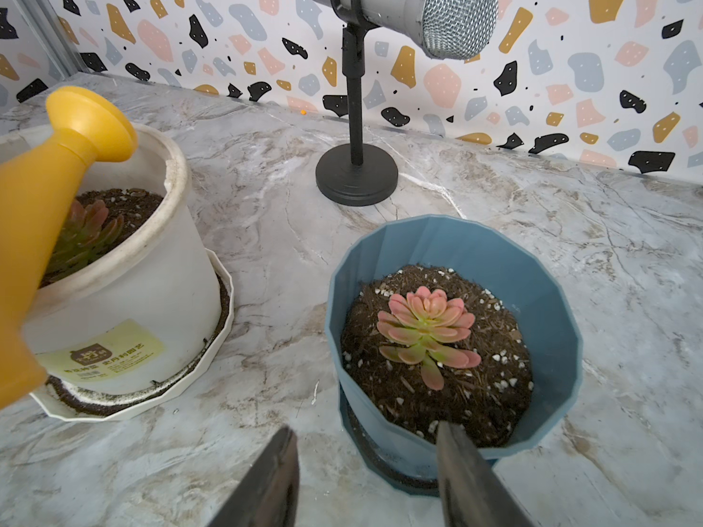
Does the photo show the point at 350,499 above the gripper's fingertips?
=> Nope.
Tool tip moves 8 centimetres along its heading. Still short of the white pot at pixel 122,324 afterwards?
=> Yep.
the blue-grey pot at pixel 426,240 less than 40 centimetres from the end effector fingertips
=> Yep.
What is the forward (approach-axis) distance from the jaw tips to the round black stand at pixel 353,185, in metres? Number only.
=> 0.334
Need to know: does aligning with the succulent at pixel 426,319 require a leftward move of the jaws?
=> Nope.
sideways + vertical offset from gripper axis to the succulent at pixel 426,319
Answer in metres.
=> right: 0.034 and down: 0.033
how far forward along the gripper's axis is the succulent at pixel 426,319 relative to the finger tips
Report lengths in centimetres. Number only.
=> 10.1
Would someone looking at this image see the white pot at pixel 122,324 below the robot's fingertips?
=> Nope.
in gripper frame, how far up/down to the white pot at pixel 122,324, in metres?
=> down: 0.035
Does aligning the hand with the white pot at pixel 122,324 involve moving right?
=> Nope.
